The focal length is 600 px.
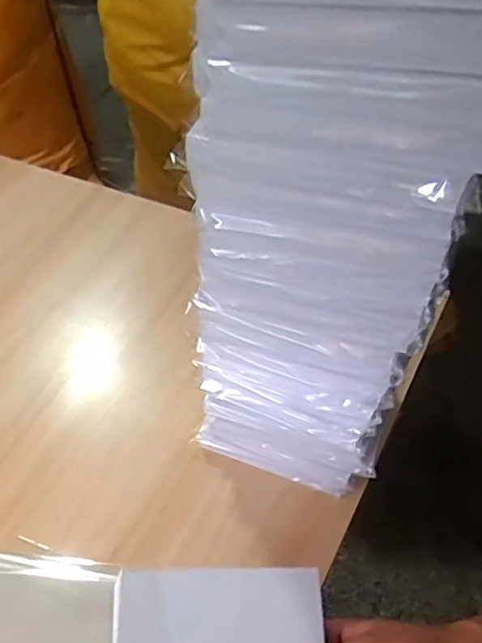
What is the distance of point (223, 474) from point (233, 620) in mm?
187

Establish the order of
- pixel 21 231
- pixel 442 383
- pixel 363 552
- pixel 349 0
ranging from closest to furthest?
pixel 349 0 < pixel 21 231 < pixel 363 552 < pixel 442 383

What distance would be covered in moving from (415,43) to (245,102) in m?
0.083

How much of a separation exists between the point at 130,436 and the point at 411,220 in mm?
402

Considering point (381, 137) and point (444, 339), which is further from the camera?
point (444, 339)

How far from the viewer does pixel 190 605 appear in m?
0.407

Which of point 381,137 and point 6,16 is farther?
point 6,16

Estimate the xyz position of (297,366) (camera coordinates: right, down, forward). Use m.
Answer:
(0.042, 0.036, 0.451)

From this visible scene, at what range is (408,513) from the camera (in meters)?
1.429

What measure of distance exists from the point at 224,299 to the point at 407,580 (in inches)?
45.40

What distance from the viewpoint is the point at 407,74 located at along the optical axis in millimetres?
280

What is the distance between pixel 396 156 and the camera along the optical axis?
309 mm

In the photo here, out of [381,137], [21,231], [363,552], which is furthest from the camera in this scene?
[363,552]

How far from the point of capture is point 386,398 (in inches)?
17.36

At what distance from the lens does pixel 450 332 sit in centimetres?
181.8

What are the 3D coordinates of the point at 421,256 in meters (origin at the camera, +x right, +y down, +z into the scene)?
(0.100, -0.033, 0.349)

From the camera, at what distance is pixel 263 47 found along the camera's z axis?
29.3 centimetres

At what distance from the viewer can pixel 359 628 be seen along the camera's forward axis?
1.369 ft

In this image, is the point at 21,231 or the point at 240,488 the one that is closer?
the point at 240,488

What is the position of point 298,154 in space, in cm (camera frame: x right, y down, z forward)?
(2.9, -8.1, 32.8)

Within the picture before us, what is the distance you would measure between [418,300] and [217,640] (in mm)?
268

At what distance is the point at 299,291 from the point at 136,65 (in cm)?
112.6

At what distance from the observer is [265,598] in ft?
1.367
